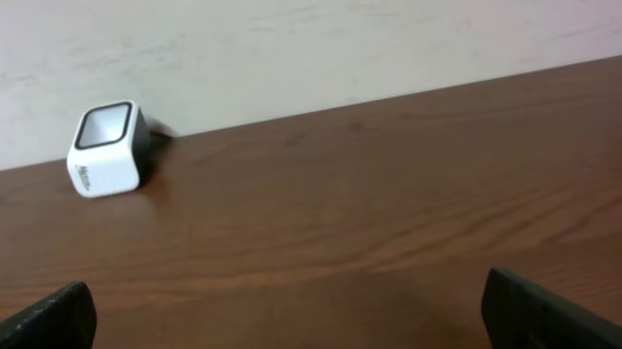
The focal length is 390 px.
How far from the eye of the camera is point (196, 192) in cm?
45.6

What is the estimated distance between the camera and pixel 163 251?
1.222 feet

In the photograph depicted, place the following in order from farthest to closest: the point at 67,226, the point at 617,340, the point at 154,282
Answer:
the point at 67,226 > the point at 154,282 > the point at 617,340

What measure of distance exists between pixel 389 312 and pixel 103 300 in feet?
0.799

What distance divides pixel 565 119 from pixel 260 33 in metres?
0.398

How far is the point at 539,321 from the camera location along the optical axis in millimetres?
80

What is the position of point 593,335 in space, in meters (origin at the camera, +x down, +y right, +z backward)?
(0.027, 0.047, -0.068)

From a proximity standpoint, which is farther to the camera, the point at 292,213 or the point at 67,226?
the point at 67,226

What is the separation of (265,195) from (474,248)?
0.704ft

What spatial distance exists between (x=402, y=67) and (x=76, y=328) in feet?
1.874

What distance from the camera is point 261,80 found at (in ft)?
1.892

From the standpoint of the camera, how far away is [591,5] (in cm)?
56.9

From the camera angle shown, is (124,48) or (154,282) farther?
(124,48)

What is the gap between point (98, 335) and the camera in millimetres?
297

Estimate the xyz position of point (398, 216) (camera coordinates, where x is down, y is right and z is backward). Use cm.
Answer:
(3.9, 8.0, -36.7)

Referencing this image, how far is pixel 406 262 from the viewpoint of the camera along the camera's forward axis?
318 millimetres

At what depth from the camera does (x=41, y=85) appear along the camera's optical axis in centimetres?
55.0

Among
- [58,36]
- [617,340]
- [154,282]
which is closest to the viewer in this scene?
[617,340]

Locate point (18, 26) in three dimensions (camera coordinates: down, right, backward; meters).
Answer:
(-0.209, -0.413, -0.508)

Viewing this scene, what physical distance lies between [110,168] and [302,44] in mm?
312

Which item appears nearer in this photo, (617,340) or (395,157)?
(617,340)

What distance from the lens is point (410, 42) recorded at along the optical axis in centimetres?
57.0

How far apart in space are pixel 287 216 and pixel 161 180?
0.205 meters
